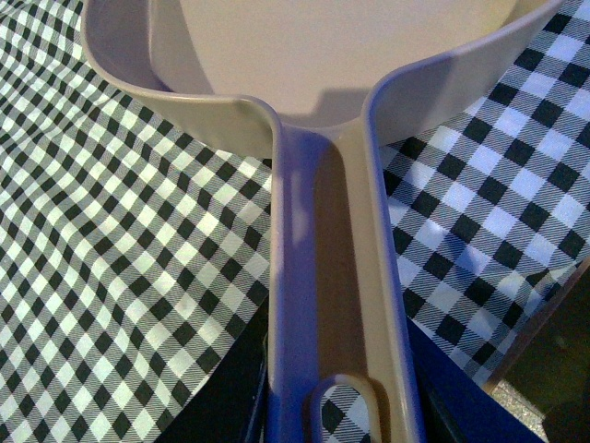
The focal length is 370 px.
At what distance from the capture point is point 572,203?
157 millimetres

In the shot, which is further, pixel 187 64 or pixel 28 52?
pixel 28 52

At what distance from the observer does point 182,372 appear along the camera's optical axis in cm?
18.3

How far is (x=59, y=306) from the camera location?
228mm

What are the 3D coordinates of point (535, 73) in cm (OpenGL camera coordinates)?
(11.1, 7.1, -16.8)

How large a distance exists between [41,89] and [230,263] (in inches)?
9.39

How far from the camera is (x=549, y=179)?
0.159m

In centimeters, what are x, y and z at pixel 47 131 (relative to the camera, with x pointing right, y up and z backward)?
(-18.8, 7.2, -27.7)

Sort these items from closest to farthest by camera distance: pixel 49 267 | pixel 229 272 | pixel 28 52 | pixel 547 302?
pixel 547 302
pixel 229 272
pixel 49 267
pixel 28 52

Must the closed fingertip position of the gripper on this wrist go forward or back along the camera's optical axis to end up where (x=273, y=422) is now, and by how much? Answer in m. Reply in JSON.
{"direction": "back", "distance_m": 0.031}

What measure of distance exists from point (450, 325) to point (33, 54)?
1.233 feet

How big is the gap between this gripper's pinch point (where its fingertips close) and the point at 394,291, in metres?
0.029

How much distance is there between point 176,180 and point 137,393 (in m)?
0.119

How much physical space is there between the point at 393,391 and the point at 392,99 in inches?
3.27

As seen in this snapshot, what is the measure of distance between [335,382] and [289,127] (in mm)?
74

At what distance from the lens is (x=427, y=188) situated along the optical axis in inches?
6.72

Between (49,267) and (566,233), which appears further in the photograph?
(49,267)

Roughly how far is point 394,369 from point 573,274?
0.131 m

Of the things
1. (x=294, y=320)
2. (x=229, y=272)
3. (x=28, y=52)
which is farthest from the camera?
(x=28, y=52)

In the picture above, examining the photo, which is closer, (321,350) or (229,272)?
(321,350)

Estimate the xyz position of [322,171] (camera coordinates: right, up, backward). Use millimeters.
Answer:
(9, 17, -115)

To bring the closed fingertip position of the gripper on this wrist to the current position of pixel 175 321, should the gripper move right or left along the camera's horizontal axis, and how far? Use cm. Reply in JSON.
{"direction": "left", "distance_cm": 7.1}

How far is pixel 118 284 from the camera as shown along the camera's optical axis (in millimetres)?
211

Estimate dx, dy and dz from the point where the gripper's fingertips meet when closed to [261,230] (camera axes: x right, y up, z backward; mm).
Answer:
(-26, 19, -88)

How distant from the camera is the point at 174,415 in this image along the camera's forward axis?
18.0 centimetres

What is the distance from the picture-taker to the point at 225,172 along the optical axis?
20.9cm

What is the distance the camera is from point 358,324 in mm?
91
